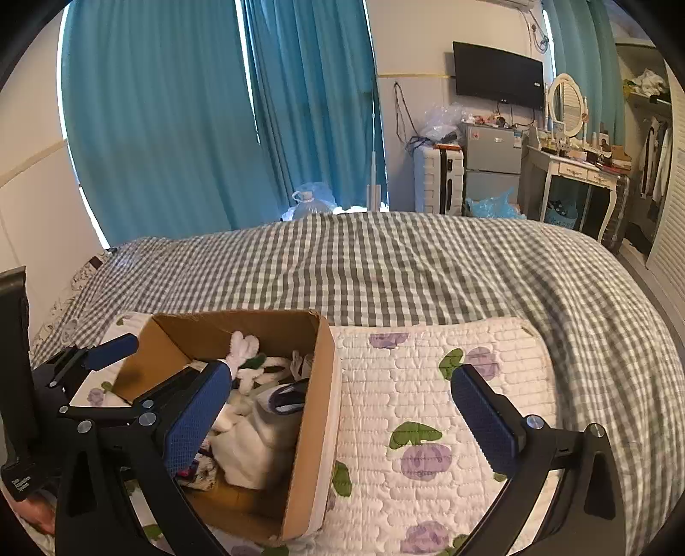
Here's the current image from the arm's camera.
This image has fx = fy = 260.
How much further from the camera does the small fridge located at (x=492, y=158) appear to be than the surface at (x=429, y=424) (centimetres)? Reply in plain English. That's about 106.8 cm.
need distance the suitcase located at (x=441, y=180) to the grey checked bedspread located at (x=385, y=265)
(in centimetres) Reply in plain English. The distance is about 134.1 cm.
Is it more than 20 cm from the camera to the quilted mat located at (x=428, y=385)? yes
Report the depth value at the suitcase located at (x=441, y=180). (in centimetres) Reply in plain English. About 145.2 cm.
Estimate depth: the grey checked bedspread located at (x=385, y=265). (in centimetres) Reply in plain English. It's roughly 40.0 cm from the lens.
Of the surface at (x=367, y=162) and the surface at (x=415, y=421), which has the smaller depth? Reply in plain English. The surface at (x=415, y=421) sits closer.
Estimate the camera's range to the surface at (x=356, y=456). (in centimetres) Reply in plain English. Depth: 21.9 cm.
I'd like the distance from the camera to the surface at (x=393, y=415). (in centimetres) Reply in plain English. Around 24.5 cm.
